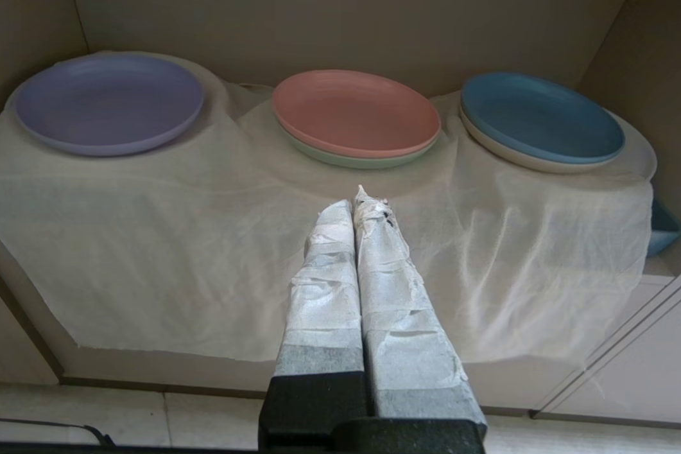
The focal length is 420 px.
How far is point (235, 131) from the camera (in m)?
0.460
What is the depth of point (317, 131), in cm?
47.8
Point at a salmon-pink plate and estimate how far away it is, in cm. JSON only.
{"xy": [356, 112], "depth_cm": 51.6}
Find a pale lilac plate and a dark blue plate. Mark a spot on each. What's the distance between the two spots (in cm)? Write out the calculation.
Pale lilac plate: at (108, 103), depth ≈ 48.6 cm
Dark blue plate: at (540, 115), depth ≈ 53.3 cm
Difference across the image ≈ 53.5 cm
Depth difference = 53.3 - 48.6 = 4.7 cm
Total distance = √(difference across the image² + depth difference²) = √(53.5² + 4.7²) = 53.7 cm
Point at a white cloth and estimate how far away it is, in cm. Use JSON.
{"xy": [226, 256], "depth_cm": 43.1}
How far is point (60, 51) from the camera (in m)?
0.572
